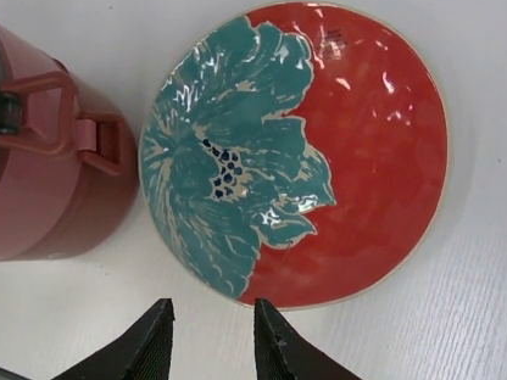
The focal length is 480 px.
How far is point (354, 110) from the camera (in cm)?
33.0
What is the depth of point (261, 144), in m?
0.349
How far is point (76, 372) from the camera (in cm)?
8.8
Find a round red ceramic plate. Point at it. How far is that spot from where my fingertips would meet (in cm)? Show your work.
Where the fingertips would meet: at (209, 304), depth: about 14.9 cm
Round red ceramic plate: at (293, 144), depth: about 34.3 cm
Ahead = object depth - fingertip depth = 34.3 - 14.9 = 19.4 cm
Right of the fingertips: about 5.5 cm
Down from the fingertips: about -8.8 cm
Straight-line distance = sqrt(ahead^2 + right^2 + down^2) = sqrt(19.4^2 + 5.5^2 + (-8.8)^2) = 22.0 cm
